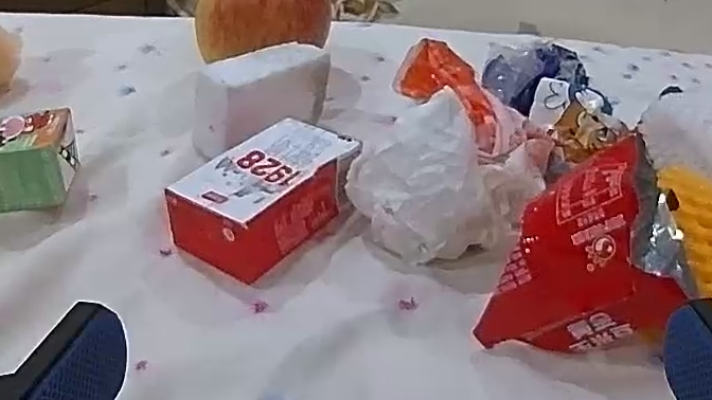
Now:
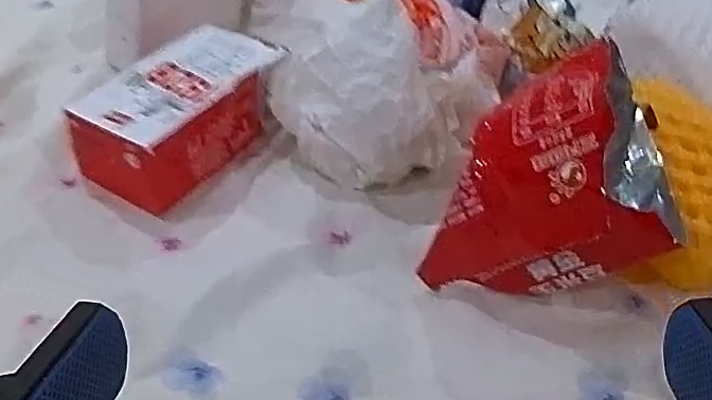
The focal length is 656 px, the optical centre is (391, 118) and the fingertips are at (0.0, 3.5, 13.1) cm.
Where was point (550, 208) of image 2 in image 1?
[586, 276]
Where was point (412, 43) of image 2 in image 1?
[470, 139]
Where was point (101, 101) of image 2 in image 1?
[197, 182]
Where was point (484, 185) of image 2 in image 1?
[531, 258]
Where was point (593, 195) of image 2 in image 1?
[621, 264]
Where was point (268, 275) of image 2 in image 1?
[346, 334]
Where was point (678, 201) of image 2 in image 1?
[695, 270]
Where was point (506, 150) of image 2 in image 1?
[550, 229]
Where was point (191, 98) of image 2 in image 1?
[276, 182]
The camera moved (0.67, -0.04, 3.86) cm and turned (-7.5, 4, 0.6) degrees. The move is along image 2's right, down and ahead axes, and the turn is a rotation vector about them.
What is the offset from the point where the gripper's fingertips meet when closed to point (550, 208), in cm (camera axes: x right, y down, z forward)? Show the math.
Match in image 1: (586, 276)
Lens distortion: too large to triangulate
Depth ~ 17.2 cm
Right of the camera = (x - centre x) * depth / focal length = (550 - 391) * 17.2 / 656 = 4.2 cm
Down from the camera = (y - centre y) * depth / focal length = (208 - 118) * 17.2 / 656 = 2.4 cm
Offset = (right, down, depth) - fingertips = (4.2, 2.4, 17.2) - (0.0, 3.5, 13.1) = (4.2, -1.1, 4.1) cm
Between the fingers? no
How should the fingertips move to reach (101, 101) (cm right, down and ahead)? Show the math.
Match in image 1: (197, 182)
Lens distortion: too large to triangulate
Depth ~ 22.5 cm
Right of the camera ~ -10.7 cm
Down from the camera ~ -0.6 cm
Offset = (right, down, depth) - fingertips = (-10.7, -0.6, 22.5) - (0.0, 3.5, 13.1) = (-10.7, -4.1, 9.4) cm
Between the fingers? no
